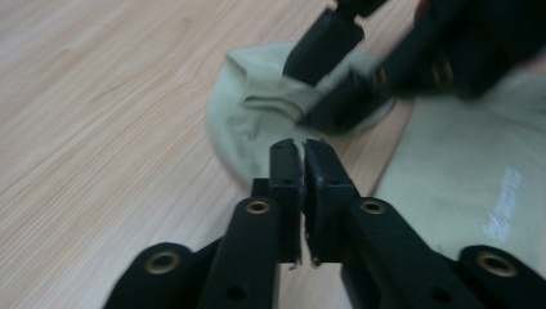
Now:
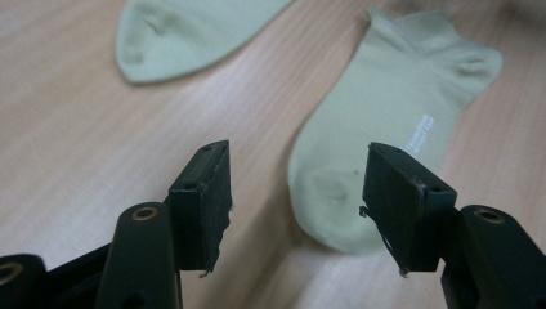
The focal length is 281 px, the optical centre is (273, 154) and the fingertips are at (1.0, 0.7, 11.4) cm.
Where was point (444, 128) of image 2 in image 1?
[535, 182]
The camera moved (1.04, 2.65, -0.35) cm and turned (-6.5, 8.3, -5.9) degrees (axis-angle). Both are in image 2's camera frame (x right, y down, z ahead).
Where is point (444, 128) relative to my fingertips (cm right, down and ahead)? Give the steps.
Same point in image 1: (535, 182)
Lens distortion: small
With the camera's turn undone = (535, 182) rotated by (6.5, -8.3, 5.9) degrees = (464, 170)
Shift in y = 170 - 128 = 42 px
Pixels from centre = 170 - 154 = 16 px
Depth = (focal length * move down - pixels from centre * move ahead) / shift = (281 * 2.65 - 16 * (-0.35)) / 42 = (744.65 - (-5.6)) / 42 = 750.25 / 42 = 17.9 cm
Right of the camera ~ 11.1 cm
Down from the camera ~ -1.7 cm
Offset = (right, down, depth) - fingertips = (11.1, -1.7, 17.9) - (1.0, 0.7, 11.4) = (10.1, -2.4, 6.5) cm
Is that point where the fingertips would close? no
